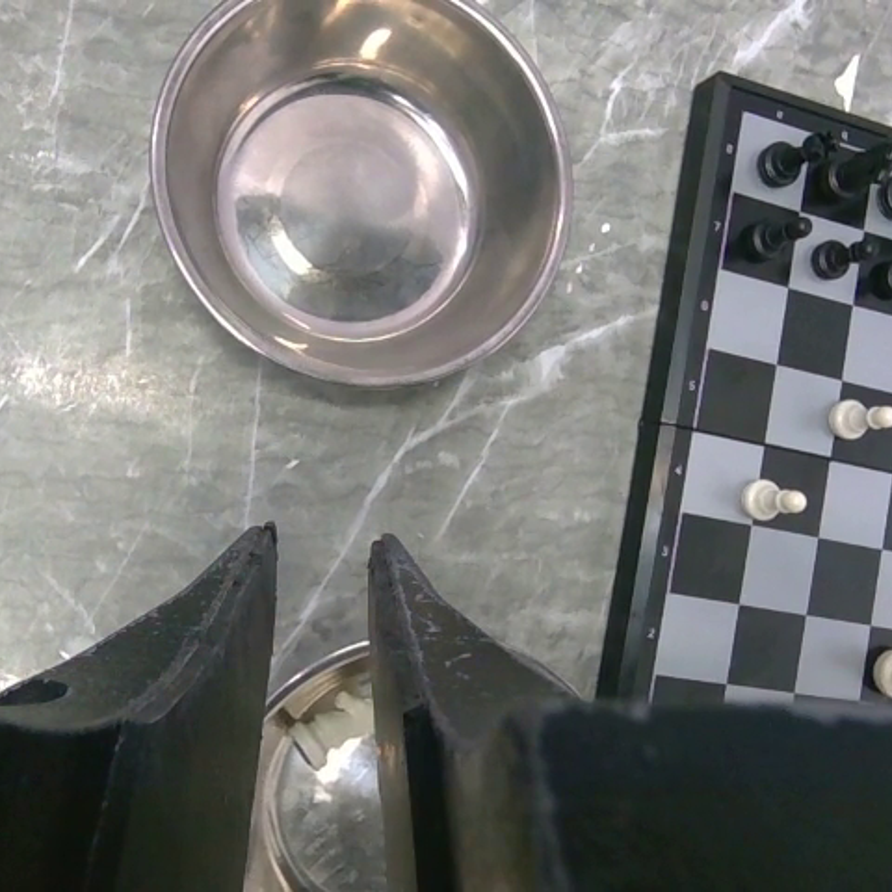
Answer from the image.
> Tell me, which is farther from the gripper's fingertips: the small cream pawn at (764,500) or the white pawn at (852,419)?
white pawn
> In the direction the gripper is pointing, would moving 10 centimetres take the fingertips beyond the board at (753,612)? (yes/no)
Yes.
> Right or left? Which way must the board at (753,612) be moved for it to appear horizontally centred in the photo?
left
